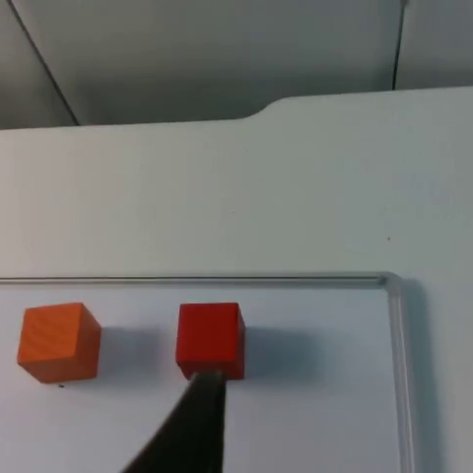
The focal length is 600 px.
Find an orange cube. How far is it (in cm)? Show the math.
Pixel: (58, 341)
Edge pixels: (19, 342), (100, 342)
Apparent size = 100 - 19 = 81 px
Real size ~ 6.9 cm
Distance = focal length * real size / apparent size = 600 * 6.9 / 81 = 51.1 cm
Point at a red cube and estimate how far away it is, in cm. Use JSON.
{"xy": [210, 337], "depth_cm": 47.4}
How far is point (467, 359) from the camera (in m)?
0.498
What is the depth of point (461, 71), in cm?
66.7
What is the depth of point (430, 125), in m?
0.627
